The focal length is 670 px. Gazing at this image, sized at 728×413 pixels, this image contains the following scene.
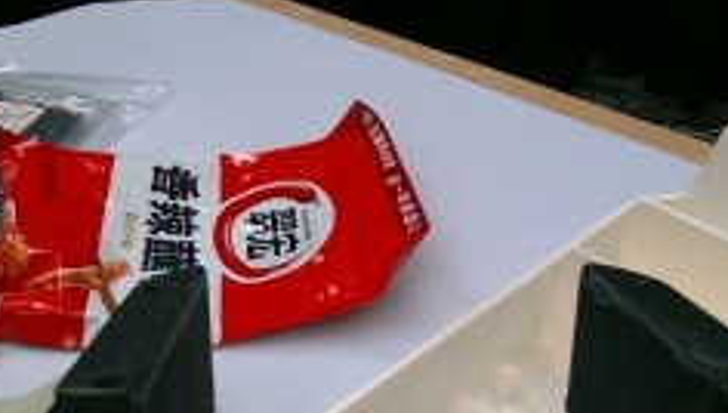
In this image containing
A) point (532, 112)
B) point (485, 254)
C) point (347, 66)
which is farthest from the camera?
point (347, 66)

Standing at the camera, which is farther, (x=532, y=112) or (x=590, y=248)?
(x=532, y=112)

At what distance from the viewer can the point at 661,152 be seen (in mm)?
444

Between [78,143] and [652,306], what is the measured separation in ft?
1.283

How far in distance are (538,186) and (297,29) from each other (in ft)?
0.976

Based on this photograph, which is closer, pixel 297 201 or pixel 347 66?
pixel 297 201

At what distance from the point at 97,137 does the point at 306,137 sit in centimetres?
13.2

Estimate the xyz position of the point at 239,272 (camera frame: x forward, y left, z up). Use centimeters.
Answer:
(31.8, 6.0, -3.2)

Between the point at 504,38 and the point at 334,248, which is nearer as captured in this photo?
the point at 334,248

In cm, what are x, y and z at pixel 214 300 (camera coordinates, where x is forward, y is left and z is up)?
(30.3, 6.9, -4.3)

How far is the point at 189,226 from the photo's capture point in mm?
347

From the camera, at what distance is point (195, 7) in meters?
0.649

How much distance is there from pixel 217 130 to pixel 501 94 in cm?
21.1

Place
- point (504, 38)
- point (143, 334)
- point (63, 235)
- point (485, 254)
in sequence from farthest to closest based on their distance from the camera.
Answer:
point (504, 38) > point (485, 254) > point (63, 235) > point (143, 334)

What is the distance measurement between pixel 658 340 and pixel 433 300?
0.773ft

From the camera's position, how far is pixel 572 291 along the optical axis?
0.251m

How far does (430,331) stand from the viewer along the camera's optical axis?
29.4cm

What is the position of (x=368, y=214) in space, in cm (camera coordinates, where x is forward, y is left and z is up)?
(32.9, -0.2, -0.4)

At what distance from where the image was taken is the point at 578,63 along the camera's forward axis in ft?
7.177

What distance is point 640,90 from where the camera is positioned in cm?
217.6

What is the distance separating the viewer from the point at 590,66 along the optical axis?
2.307 metres

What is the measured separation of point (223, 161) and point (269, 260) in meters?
0.101

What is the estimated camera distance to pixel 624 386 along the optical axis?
84 millimetres
